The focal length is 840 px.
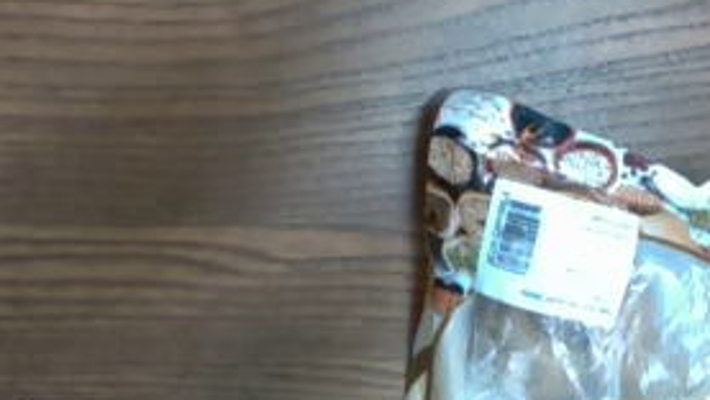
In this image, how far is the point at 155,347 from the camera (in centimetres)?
31.9

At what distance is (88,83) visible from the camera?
0.310 metres

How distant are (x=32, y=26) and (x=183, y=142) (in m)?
0.067

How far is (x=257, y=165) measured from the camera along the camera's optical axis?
1.024 feet

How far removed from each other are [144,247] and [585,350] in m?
0.162

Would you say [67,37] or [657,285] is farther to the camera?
[67,37]

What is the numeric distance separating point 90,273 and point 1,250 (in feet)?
0.107

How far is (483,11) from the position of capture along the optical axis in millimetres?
306

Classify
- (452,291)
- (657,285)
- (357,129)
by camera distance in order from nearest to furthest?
(657,285)
(452,291)
(357,129)

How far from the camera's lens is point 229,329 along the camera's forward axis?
12.50 inches

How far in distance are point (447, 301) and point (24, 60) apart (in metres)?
0.174

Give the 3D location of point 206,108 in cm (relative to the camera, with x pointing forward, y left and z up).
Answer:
(31.0, 5.3, 3.3)

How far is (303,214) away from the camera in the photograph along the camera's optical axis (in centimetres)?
31.3

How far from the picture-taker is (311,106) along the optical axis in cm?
31.0

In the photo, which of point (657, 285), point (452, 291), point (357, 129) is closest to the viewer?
point (657, 285)

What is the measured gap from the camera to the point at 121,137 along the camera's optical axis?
312 millimetres

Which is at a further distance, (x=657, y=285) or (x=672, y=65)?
(x=672, y=65)

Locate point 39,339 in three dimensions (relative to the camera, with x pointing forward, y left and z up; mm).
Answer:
(319, 113, -50)

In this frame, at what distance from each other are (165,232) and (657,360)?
179 millimetres

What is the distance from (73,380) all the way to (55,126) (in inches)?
3.65

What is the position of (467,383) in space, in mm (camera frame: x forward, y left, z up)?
(289, -39, -63)

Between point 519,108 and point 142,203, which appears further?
point 142,203

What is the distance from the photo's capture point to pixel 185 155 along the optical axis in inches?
12.28
